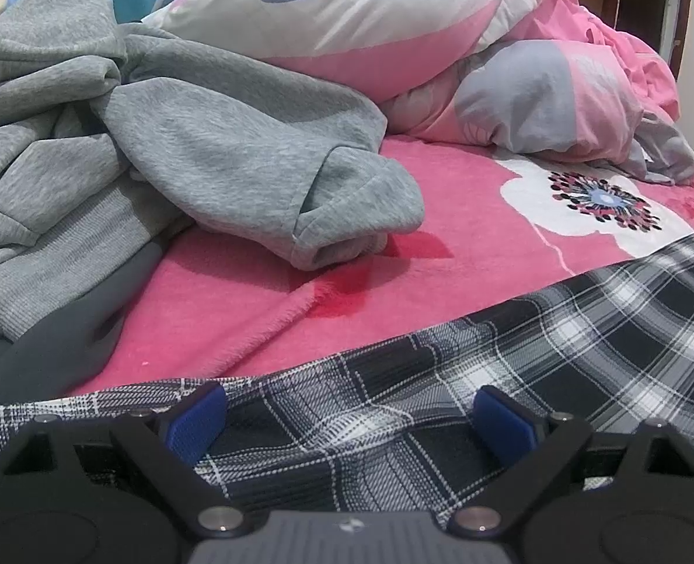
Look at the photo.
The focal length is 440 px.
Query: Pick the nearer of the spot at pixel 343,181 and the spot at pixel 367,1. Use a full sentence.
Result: The nearer to the camera, of the spot at pixel 343,181 and the spot at pixel 367,1, is the spot at pixel 343,181.
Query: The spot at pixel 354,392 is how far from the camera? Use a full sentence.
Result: The distance between the lens and the spot at pixel 354,392 is 0.145m.
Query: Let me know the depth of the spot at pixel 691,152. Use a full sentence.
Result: As far as I can tell, the spot at pixel 691,152 is 0.478m from the camera.
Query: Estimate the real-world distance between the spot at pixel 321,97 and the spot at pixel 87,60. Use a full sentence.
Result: The distance of the spot at pixel 321,97 from the spot at pixel 87,60 is about 0.217m.
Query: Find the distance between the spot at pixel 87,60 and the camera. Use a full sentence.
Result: From the lens, the spot at pixel 87,60 is about 0.192m away.
